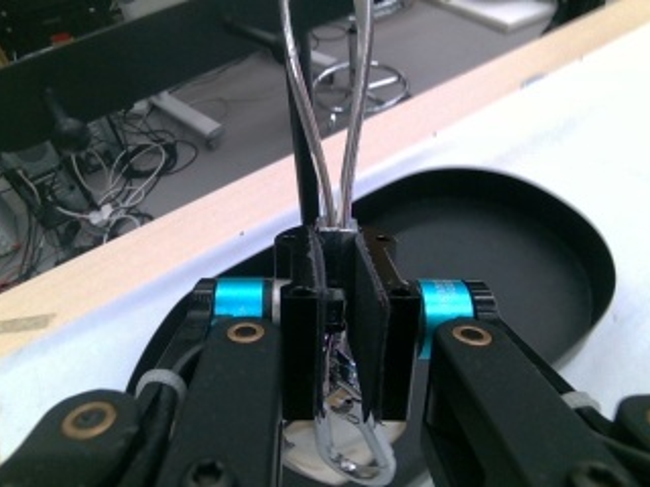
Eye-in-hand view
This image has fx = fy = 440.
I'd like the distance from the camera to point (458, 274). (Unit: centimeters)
29.6cm
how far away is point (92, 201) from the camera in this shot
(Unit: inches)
52.8in
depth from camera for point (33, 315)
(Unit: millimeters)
317mm
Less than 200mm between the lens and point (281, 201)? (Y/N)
N
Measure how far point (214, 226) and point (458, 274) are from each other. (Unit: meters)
0.197m
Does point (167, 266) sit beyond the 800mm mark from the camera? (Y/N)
N
